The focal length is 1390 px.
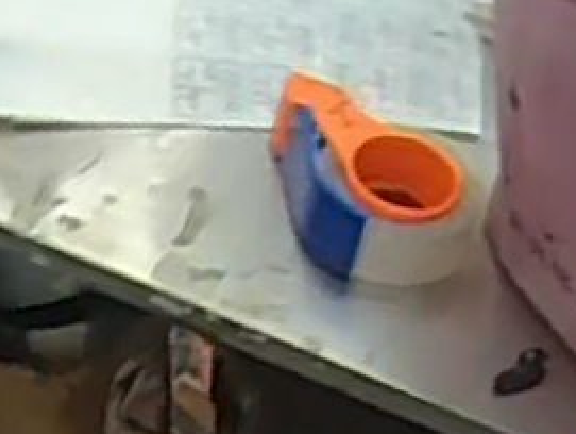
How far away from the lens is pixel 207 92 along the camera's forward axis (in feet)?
3.37

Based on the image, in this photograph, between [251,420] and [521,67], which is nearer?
[521,67]

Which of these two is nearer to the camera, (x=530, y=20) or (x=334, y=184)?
(x=530, y=20)

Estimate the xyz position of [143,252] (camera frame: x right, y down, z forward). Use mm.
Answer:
(-97, 24, 934)

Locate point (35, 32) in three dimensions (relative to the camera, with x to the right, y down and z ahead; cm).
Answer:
(-21.9, -15.9, 118.4)

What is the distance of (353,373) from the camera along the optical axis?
0.89 m

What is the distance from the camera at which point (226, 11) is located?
1081mm

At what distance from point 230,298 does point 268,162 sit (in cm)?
11.4

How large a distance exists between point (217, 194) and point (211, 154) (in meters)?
0.05

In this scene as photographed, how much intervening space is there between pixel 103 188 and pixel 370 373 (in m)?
0.23

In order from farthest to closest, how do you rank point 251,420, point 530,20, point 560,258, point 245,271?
1. point 251,420
2. point 245,271
3. point 560,258
4. point 530,20

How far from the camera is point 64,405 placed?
4.347ft

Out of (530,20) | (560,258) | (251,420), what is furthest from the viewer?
(251,420)

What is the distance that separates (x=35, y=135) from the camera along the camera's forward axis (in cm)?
99.6

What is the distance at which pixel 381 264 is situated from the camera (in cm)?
91.6

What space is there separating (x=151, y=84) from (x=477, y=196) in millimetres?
287

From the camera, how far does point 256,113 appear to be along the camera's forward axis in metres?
1.02

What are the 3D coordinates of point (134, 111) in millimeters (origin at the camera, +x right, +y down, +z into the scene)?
(-120, -82, 1080)

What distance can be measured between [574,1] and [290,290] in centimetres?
31.2

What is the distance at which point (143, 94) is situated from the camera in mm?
1067

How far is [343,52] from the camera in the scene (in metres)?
1.08

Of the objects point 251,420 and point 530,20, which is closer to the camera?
point 530,20

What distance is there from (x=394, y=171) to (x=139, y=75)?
0.753ft
